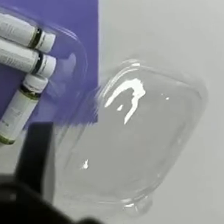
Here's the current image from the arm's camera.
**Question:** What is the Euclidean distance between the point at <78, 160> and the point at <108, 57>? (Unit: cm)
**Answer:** 12.5

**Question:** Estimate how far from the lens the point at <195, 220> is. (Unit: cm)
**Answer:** 69.1

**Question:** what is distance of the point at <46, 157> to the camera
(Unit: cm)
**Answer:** 13.6

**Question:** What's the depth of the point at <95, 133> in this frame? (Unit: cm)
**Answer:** 59.6

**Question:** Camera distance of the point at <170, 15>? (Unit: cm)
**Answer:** 55.3

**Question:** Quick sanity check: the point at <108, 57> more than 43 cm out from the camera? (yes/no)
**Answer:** Yes.

